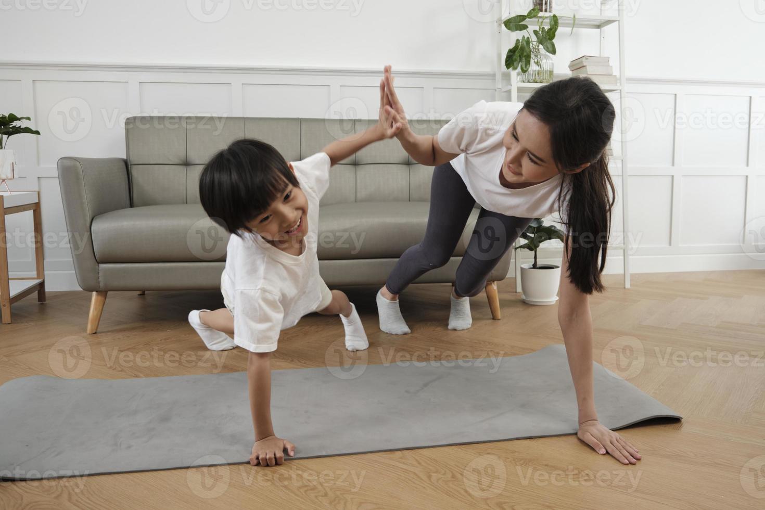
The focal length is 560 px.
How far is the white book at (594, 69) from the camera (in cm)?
279.7
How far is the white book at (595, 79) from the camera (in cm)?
279.5
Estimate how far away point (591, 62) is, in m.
2.795
